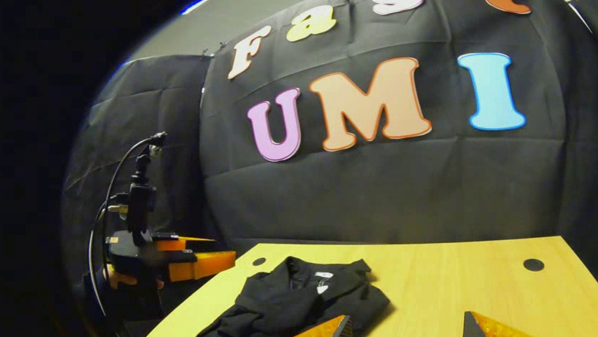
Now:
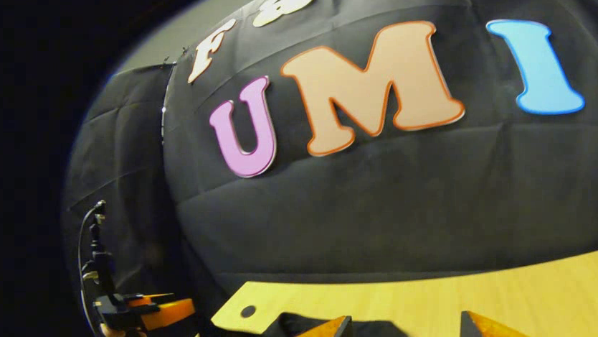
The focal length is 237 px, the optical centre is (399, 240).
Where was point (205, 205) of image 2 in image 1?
[233, 180]
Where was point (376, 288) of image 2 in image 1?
[357, 248]
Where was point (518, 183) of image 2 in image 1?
[465, 180]
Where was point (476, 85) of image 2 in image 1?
[443, 107]
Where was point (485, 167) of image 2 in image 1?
[442, 168]
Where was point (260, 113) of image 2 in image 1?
[291, 115]
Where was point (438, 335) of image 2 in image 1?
[390, 274]
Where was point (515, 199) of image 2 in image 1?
[463, 192]
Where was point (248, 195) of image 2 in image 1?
[271, 175]
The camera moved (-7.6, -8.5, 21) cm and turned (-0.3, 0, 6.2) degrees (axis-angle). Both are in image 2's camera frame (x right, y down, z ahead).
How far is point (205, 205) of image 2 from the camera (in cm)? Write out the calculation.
Match in image 1: (233, 180)
Lens distortion: too large to triangulate
Estimated depth ~ 61.8 cm
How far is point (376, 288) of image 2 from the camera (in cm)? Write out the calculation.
Match in image 1: (357, 248)
Lens distortion: too large to triangulate
Estimated depth ~ 51.9 cm
